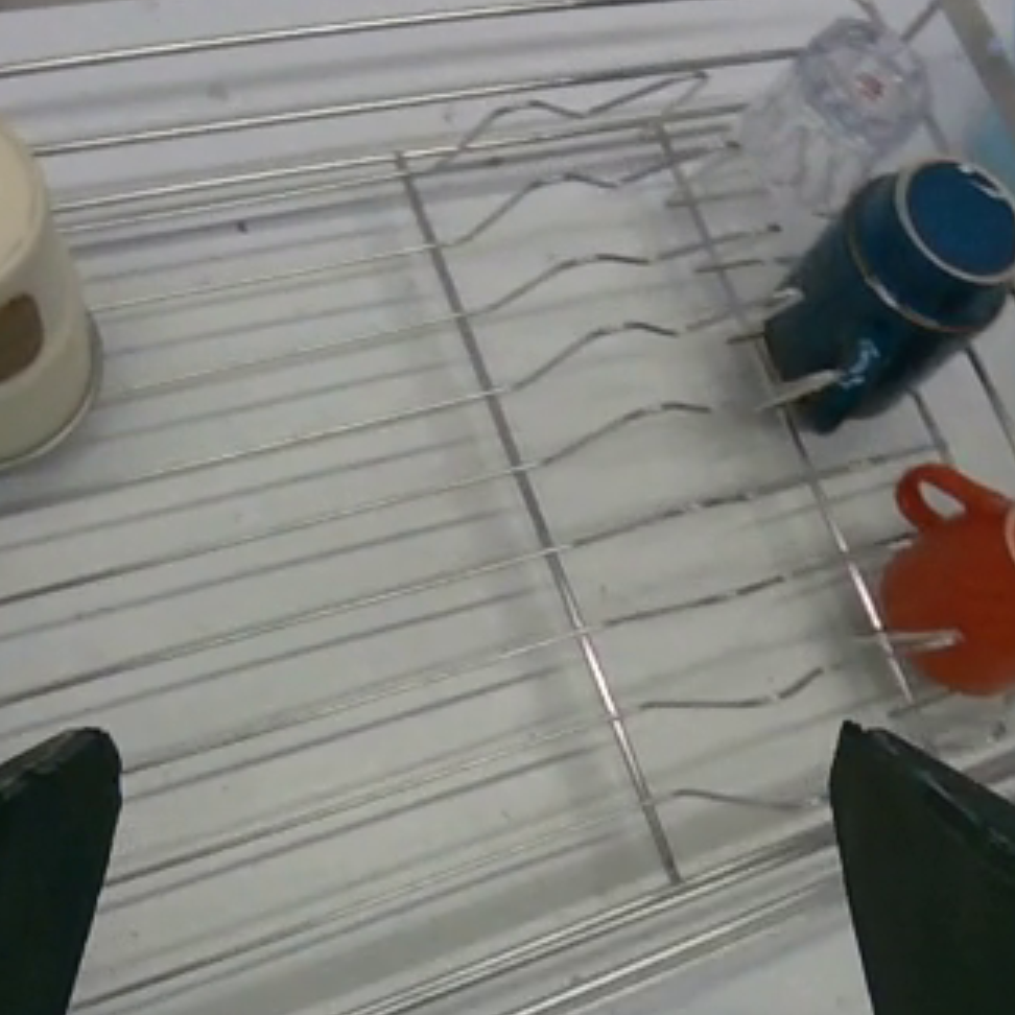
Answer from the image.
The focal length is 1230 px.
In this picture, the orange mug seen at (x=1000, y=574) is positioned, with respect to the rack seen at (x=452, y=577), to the right.
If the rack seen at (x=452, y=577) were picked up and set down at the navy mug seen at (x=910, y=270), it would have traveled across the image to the right.
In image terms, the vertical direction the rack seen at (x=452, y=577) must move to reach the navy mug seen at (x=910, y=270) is up.
